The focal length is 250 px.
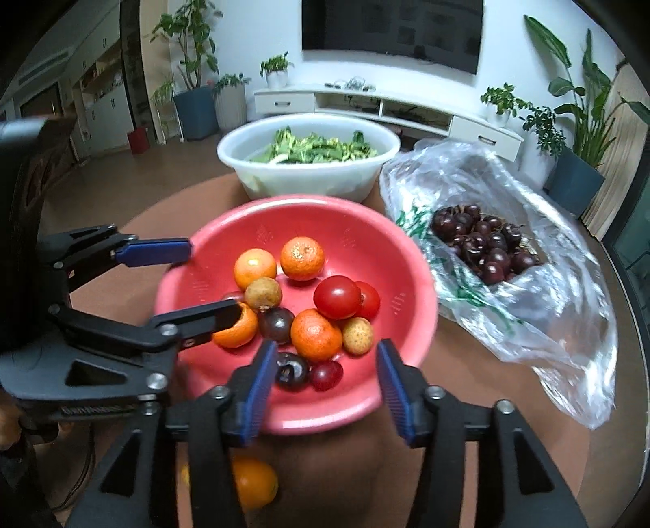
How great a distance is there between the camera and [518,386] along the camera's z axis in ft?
0.525

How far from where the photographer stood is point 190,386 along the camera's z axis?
4.41 inches

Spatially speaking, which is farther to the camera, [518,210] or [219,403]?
[518,210]

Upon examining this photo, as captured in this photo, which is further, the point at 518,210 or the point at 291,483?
the point at 518,210

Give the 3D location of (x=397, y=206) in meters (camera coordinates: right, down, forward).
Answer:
(0.064, -0.068, 0.209)

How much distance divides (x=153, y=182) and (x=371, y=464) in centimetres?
202.3

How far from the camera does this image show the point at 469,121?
3.847ft

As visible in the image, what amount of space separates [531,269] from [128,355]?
0.280 meters

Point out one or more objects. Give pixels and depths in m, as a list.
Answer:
- orange (252, 481): 0.101 m
- small red grape tomato (326, 375): 0.152 m
- dark cherry-like fruit (291, 371): 0.152 m

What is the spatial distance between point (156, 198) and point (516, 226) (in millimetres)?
1734

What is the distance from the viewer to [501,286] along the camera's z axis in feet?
0.543

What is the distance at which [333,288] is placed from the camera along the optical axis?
0.537 feet

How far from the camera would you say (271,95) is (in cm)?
148.6

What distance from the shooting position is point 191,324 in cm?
10.5

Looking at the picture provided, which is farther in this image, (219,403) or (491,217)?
(491,217)

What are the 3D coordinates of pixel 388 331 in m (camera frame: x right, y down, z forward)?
(0.045, 0.035, 0.173)

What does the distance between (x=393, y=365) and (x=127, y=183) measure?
235.9 cm

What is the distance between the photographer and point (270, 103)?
1.543 meters
